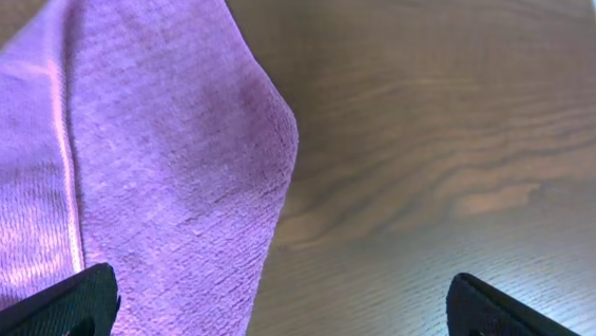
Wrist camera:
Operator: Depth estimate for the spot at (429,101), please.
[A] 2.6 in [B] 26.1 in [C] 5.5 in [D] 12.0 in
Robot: D
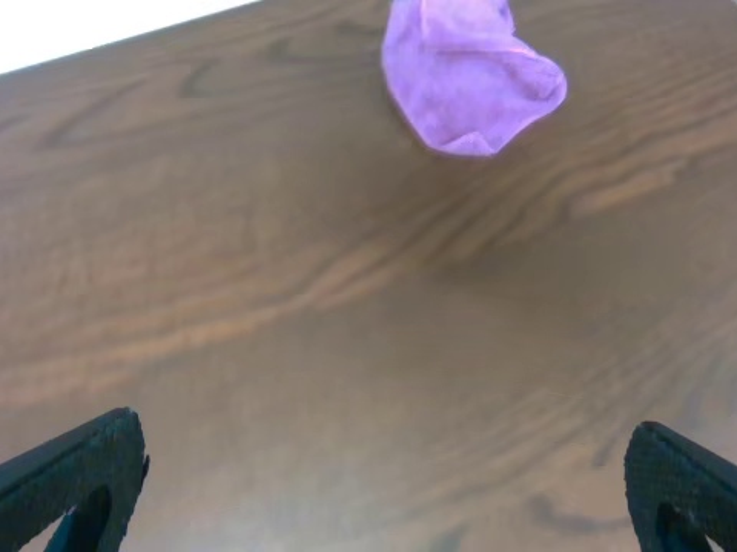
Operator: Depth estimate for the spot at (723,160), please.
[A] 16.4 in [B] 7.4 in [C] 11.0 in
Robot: A
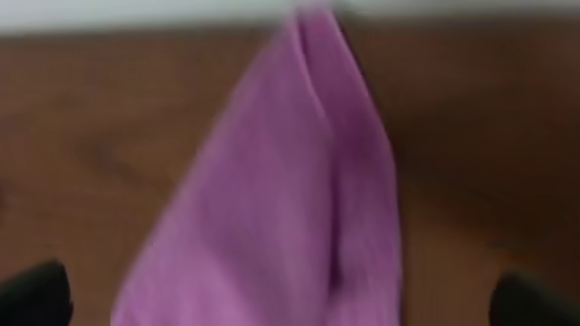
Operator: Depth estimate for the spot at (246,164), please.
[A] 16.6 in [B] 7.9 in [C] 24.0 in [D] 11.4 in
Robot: D
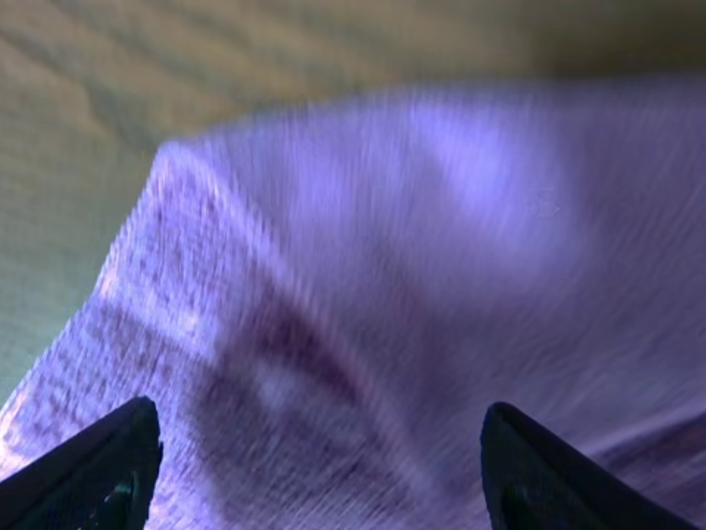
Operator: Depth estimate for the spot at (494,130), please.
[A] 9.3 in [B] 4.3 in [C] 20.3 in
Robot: B
